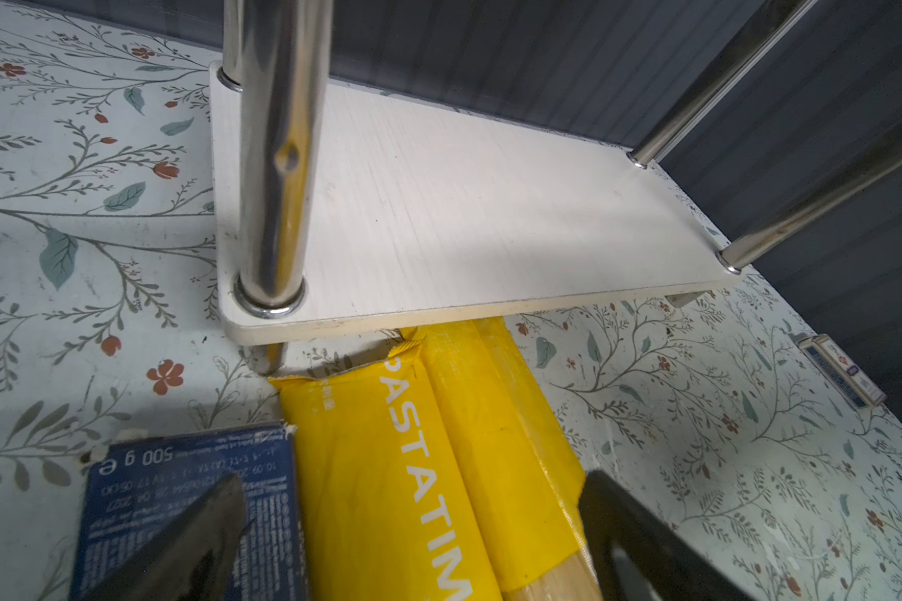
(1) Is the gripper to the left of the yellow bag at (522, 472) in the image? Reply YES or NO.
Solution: YES
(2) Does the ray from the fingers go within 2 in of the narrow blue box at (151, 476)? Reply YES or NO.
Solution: NO
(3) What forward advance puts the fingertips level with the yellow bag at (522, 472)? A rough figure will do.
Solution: about 7 cm
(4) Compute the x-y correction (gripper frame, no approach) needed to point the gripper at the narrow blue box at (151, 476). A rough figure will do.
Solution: 10 cm to the left, 3 cm down
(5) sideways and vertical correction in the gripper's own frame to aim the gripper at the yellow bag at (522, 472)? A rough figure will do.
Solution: 6 cm to the right, 8 cm down
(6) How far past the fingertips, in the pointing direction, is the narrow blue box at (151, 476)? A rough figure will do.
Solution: about 2 cm
